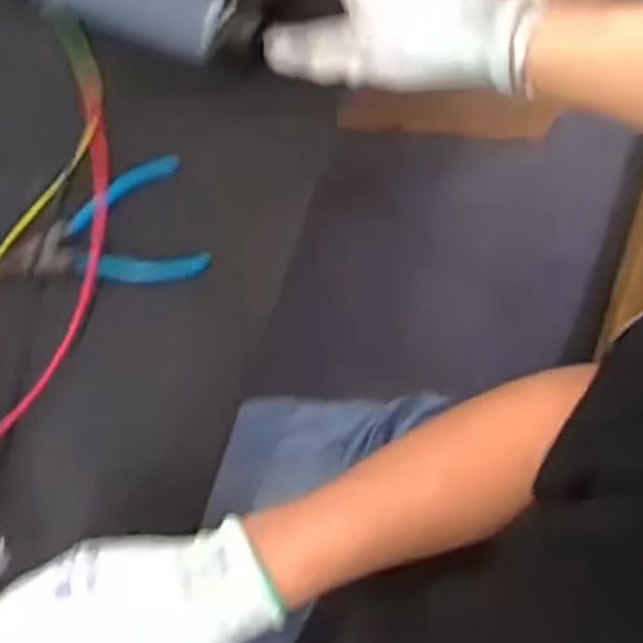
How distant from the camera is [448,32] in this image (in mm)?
406

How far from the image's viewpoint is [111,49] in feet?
1.84

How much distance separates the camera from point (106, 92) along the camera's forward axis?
1.842 ft

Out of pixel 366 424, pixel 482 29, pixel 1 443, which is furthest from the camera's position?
pixel 366 424

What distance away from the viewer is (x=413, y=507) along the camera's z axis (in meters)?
0.46

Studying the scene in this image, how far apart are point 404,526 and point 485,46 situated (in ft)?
0.85

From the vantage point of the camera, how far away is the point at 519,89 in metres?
0.41

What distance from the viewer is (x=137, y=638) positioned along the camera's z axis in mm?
415

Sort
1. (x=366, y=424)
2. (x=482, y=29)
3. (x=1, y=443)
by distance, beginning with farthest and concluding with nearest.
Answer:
(x=366, y=424)
(x=1, y=443)
(x=482, y=29)

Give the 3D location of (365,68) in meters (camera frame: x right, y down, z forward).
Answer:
(0.023, -0.134, 0.424)

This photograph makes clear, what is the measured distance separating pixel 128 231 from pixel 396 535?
278 millimetres

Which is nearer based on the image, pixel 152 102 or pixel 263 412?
pixel 152 102

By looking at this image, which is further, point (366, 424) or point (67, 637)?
point (366, 424)

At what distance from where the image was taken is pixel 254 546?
438 millimetres

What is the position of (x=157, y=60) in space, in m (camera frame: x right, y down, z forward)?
(-0.114, -0.181, 0.563)

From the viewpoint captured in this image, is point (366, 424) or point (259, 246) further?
point (366, 424)

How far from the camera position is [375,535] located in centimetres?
44.9

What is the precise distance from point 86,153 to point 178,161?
0.06m

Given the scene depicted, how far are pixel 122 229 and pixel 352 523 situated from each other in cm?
26.2

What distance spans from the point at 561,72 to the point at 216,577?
0.32 metres

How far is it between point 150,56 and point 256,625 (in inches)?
14.77

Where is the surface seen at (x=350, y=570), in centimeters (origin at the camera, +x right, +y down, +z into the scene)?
(1.6, 13.4, 44.5)

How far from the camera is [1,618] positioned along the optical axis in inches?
16.46
